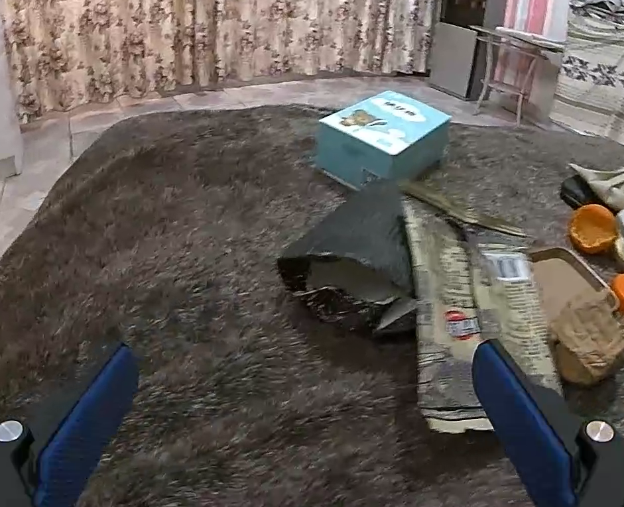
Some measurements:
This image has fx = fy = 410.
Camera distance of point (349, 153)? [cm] About 30.9 cm
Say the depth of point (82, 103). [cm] About 183.5 cm
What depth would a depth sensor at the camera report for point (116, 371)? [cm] About 9.2 cm
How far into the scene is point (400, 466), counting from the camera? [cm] About 15.2 cm
